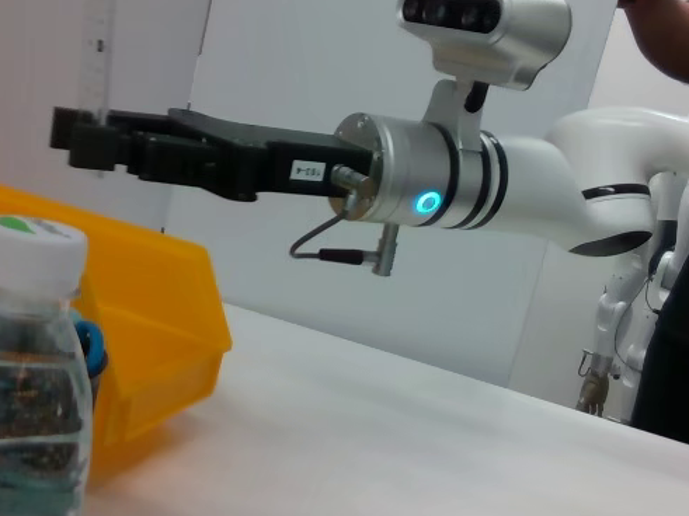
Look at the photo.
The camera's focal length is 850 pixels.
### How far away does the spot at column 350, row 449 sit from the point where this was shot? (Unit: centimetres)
61.2 centimetres

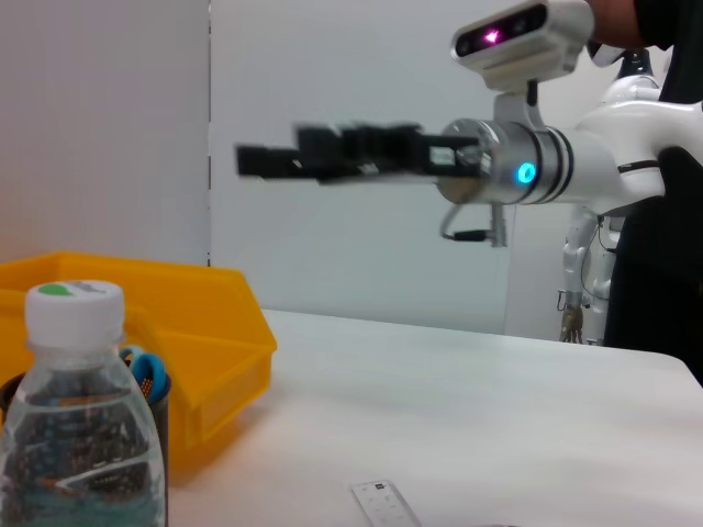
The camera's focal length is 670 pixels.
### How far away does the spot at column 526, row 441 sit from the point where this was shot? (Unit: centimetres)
54.0 centimetres

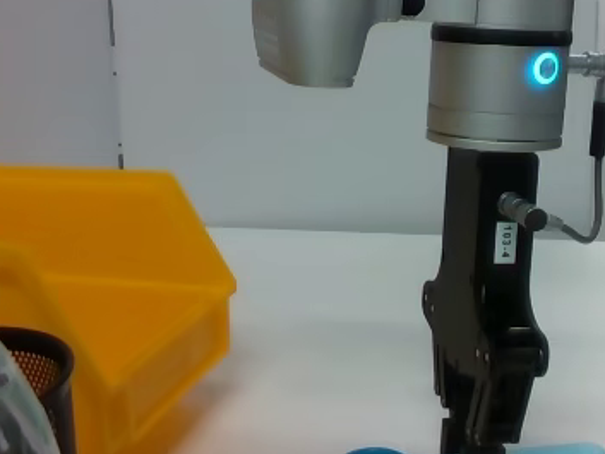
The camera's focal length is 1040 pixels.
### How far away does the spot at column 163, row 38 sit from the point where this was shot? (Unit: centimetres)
88.5 centimetres

